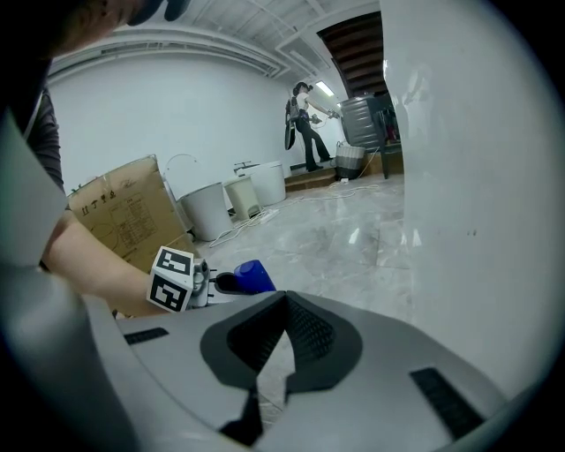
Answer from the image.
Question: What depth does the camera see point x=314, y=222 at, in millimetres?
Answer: It's 733 mm away.

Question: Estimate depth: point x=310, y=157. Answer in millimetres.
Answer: Depth: 1994 mm.

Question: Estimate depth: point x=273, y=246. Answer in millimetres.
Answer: It's about 622 mm away.

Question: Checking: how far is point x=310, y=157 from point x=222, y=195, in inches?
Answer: Best guess: 63.6 in.

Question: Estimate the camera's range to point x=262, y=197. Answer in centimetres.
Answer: Approximately 150.7 cm.

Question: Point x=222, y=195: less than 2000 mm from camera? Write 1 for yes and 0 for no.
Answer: 1

